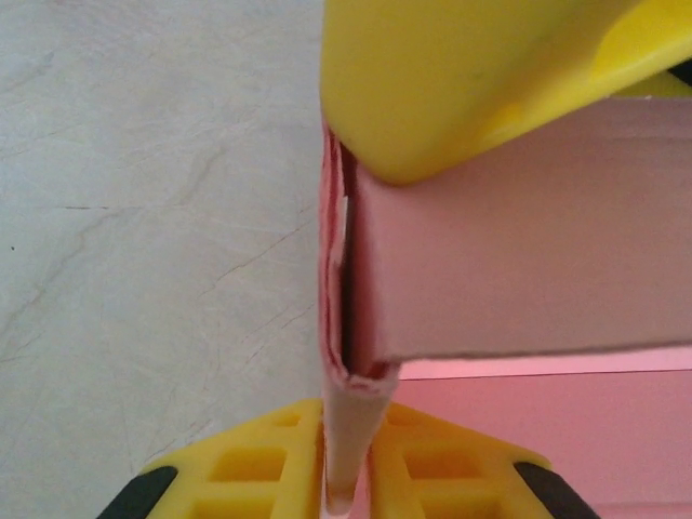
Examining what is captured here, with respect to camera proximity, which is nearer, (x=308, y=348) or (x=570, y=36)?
(x=570, y=36)

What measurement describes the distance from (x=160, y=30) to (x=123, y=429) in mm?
258

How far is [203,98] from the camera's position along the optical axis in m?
0.231

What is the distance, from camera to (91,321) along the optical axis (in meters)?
0.146

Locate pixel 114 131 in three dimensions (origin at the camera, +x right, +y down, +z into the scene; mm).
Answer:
(-113, -65, 210)

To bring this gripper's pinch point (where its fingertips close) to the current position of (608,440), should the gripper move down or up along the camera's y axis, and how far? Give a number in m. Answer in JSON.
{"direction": "down", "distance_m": 0.020}

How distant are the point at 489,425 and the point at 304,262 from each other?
8.6 cm

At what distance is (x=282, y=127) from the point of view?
0.218m

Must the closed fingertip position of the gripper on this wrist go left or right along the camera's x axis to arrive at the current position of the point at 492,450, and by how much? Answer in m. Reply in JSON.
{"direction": "right", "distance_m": 0.023}

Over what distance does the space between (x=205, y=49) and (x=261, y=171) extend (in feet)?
0.404

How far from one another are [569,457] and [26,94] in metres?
0.297

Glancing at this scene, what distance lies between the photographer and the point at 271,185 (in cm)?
19.2

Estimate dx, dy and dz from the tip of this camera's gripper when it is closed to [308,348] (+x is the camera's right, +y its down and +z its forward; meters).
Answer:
(-0.011, -0.006, 0.051)

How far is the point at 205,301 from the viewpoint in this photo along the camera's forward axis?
0.153 metres

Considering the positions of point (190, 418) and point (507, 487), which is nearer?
point (507, 487)

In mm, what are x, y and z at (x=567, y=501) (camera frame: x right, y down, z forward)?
(30, 31, 55)

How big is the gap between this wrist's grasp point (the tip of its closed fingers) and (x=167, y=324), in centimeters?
8.2

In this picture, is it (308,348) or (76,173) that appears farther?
(76,173)

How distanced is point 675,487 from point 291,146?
0.632 ft

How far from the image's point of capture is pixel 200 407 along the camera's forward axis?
0.427 ft

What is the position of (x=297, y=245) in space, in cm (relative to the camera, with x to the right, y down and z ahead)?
(-1.7, -0.6, 17.1)

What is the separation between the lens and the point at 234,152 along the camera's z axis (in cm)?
20.4

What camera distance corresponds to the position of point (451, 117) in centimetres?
3.8

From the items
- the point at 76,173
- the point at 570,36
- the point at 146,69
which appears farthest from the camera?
the point at 146,69

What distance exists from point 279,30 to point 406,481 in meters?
0.295

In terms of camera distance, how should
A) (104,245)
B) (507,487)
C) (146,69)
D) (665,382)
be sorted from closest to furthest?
(507,487), (665,382), (104,245), (146,69)

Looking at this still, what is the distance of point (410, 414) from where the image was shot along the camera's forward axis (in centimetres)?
8.1
